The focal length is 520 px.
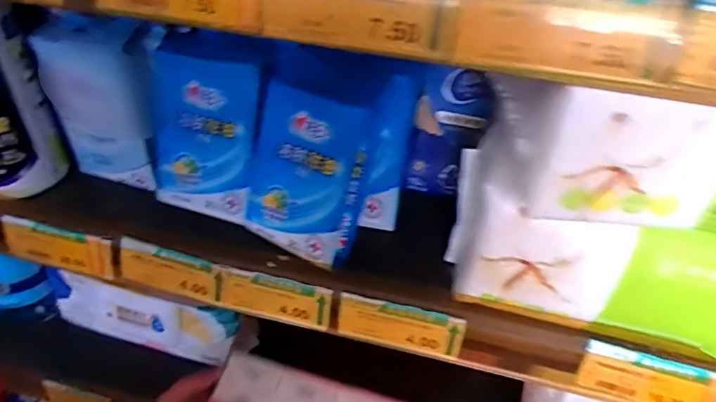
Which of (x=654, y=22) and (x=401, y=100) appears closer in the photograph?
(x=654, y=22)

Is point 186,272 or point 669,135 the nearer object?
point 669,135

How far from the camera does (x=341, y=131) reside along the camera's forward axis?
36.0cm

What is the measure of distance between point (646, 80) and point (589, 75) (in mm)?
23

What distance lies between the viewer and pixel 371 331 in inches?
15.12

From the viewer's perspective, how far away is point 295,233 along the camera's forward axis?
38.8 centimetres

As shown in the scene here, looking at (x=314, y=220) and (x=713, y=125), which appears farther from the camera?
(x=314, y=220)

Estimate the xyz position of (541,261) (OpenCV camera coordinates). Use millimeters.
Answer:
(110, 36, 314)

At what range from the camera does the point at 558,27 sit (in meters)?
0.221

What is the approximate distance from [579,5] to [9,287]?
64.5 cm

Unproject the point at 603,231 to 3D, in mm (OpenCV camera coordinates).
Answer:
(135, 17, 288)

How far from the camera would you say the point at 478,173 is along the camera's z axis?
1.073 ft

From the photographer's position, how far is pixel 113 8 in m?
0.274

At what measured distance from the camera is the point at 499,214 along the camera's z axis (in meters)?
0.306

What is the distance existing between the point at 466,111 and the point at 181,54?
0.746 feet

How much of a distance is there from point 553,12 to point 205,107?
0.258 metres

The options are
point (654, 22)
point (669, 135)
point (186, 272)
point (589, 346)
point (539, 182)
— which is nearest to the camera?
point (654, 22)

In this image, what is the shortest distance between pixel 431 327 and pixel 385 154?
0.428ft

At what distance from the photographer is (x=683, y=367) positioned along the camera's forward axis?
342mm

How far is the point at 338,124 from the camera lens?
14.07 inches

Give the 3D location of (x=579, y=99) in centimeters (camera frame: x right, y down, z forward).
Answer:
(9.8, -4.5, 23.2)

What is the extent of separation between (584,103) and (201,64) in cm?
26.8

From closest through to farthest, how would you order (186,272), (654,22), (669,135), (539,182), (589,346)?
(654,22), (669,135), (539,182), (589,346), (186,272)
